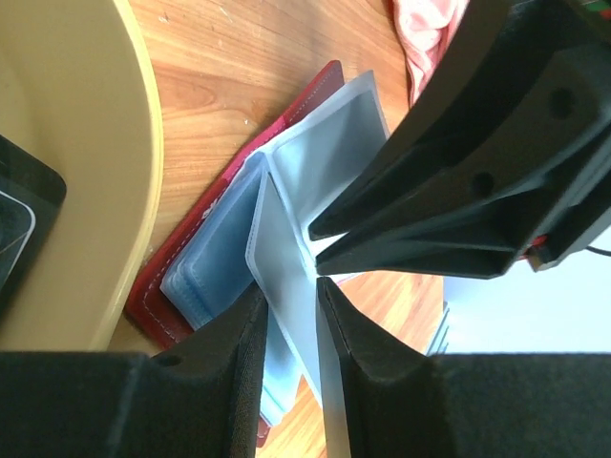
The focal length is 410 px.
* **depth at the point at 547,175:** 13 centimetres
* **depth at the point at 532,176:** 12 centimetres
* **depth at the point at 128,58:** 7 centimetres
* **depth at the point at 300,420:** 22 centimetres
